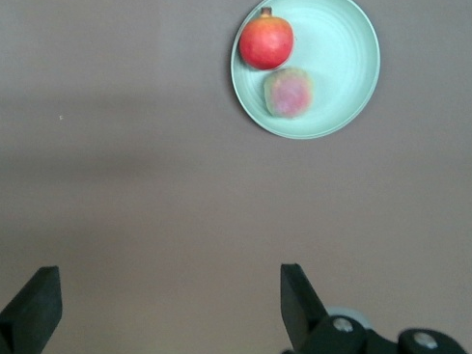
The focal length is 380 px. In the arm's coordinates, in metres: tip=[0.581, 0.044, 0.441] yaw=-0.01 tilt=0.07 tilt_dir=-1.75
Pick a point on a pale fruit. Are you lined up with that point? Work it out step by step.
Pale fruit: pixel (289, 93)
Where the gripper would land: (188, 122)
Gap right in the picture ≈ 0.147 m
Gap up in the picture ≈ 0.049 m
Picture right, in the arm's axes = (cos(yaw), sin(yaw)) = (cos(-0.01), sin(-0.01)) = (1.000, -0.010)
Picture up, in the arm's axes = (-sin(yaw), cos(yaw)) = (0.010, 1.000)
Move = gap right * picture right + gap up * picture up = 0.147 * (1.000, -0.010) + 0.049 * (0.010, 1.000) = (0.147, 0.048) m
New position = tip + move = (0.581, 0.044) + (0.147, 0.048) = (0.728, 0.092) m
Distance to move = sqrt(0.147^2 + 0.048^2) = 0.155 m
Lined up (within 0.02 m)? 0.155 >= 0.02, so no
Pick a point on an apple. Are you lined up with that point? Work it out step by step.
Apple: pixel (265, 41)
Where the gripper would land: (188, 122)
Gap right in the picture ≈ 0.113 m
Gap up in the picture ≈ 0.122 m
Picture right, in the arm's axes = (cos(yaw), sin(yaw)) = (cos(-0.01), sin(-0.01)) = (1.000, -0.010)
Picture up, in the arm's axes = (-sin(yaw), cos(yaw)) = (0.010, 1.000)
Move = gap right * picture right + gap up * picture up = 0.113 * (1.000, -0.010) + 0.122 * (0.010, 1.000) = (0.114, 0.121) m
New position = tip + move = (0.581, 0.044) + (0.114, 0.121) = (0.695, 0.165) m
Distance to move = sqrt(0.114^2 + 0.121^2) = 0.166 m
Lined up (within 0.02 m)? 0.166 >= 0.02, so no
